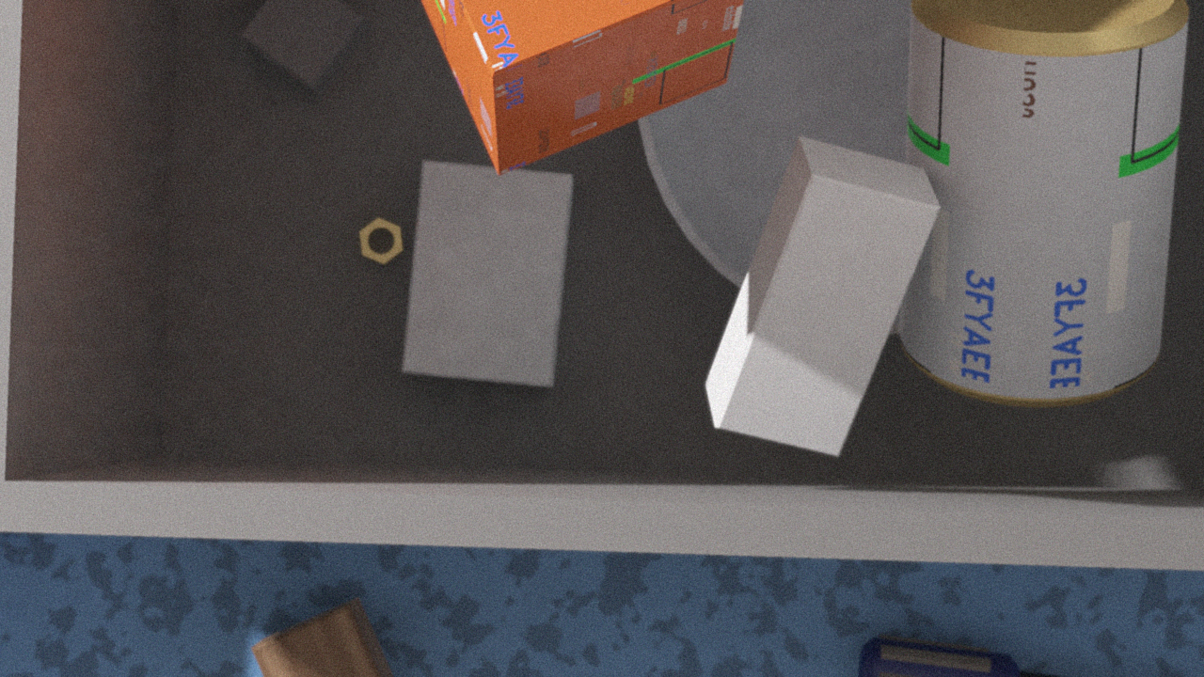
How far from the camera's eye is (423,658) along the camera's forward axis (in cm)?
82.7

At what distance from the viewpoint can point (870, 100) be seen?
0.823 metres

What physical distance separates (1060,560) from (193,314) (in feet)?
1.081

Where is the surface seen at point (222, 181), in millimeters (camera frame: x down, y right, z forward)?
(-50, -122, 827)

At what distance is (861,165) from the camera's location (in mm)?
690

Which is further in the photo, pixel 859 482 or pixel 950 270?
pixel 859 482

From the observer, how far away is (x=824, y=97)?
2.701ft

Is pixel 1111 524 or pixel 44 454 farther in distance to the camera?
pixel 44 454

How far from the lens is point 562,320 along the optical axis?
32.51 inches

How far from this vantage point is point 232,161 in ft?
2.713

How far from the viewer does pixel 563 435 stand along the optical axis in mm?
825

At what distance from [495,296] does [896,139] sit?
14.1cm

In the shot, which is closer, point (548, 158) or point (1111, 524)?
point (1111, 524)

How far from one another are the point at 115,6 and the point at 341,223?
5.07 inches

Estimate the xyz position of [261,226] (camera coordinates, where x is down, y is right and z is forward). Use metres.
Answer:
(-0.036, -0.109, 0.826)

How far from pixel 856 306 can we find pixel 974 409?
146mm

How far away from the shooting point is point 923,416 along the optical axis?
32.49 inches

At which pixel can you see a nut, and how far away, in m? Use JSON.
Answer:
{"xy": [371, 230], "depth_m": 0.820}
